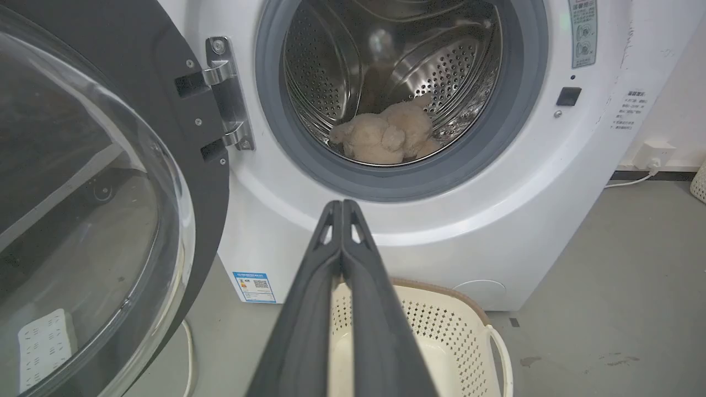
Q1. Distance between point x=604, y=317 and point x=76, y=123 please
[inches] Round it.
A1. approx 36in

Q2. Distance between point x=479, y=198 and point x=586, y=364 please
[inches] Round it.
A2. approx 17in

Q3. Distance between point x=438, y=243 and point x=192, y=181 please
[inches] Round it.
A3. approx 14in

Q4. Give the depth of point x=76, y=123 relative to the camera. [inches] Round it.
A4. 7in or so.

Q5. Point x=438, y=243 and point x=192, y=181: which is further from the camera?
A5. Point x=438, y=243, by depth.

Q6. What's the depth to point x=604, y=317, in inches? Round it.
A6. It's 22in away.

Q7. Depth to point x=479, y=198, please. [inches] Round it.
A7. The camera is 16in from point x=479, y=198.

